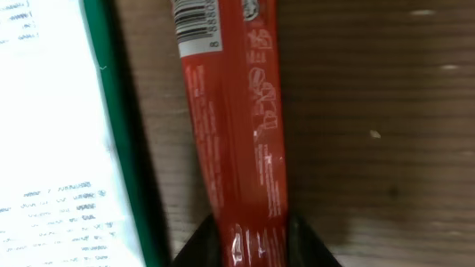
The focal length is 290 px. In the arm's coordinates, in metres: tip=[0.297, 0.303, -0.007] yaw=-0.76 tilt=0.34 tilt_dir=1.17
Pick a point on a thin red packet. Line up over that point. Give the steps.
Thin red packet: pixel (223, 1)
Spot straight below the gripper: (249, 238)
Offset right in the image ≈ -0.005 m
Offset up in the image ≈ 0.071 m
Image right, in the arm's axes = (cos(yaw), sin(yaw)) = (cos(-0.76), sin(-0.76)) = (0.725, -0.689)
Image up, in the arm's axes = (-sin(yaw), cos(yaw)) = (0.689, 0.725)
Move = offset right × image right + offset up × image up = -0.005 × (0.725, -0.689) + 0.071 × (0.689, 0.725) = (0.045, 0.055) m
New position = tip + move = (0.297, 0.303) + (0.045, 0.055) = (0.342, 0.358) m
Length of the move = √(0.045² + 0.055²) = 0.071 m
Lined up before moving (within 0.02 m)? 0.071 ≥ 0.02, so no
